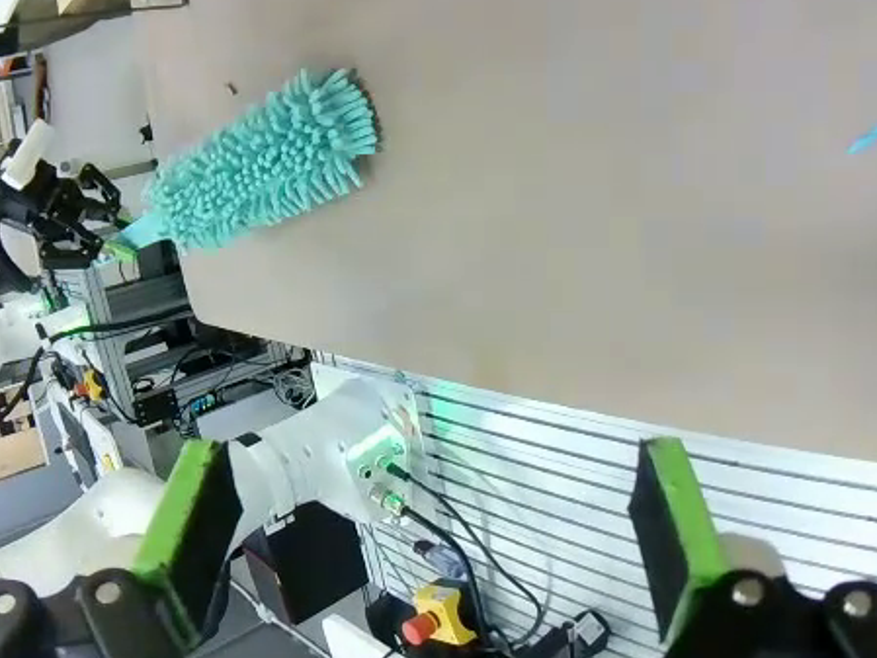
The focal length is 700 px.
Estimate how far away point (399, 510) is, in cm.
88.4
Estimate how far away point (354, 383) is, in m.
0.946
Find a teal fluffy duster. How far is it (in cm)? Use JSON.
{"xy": [286, 159], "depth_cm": 63.1}
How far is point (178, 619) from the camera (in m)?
0.098
